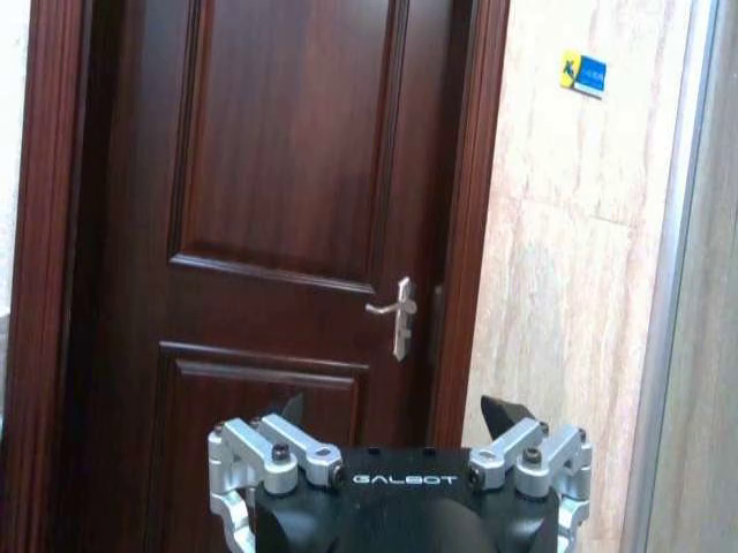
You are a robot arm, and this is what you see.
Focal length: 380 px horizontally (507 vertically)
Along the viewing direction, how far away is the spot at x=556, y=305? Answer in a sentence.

Seen from the camera, the spot at x=556, y=305 lies at a depth of 86.3 cm.

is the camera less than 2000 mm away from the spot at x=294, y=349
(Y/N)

Y

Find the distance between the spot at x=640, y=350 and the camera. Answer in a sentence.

Seen from the camera, the spot at x=640, y=350 lies at a depth of 92.9 cm.

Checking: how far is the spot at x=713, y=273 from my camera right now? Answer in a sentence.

In this image, the depth of the spot at x=713, y=273 is roughly 96.2 cm.

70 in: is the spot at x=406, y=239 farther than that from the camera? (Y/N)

N

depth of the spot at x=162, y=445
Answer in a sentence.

The camera sees the spot at x=162, y=445 at a depth of 76.1 cm.

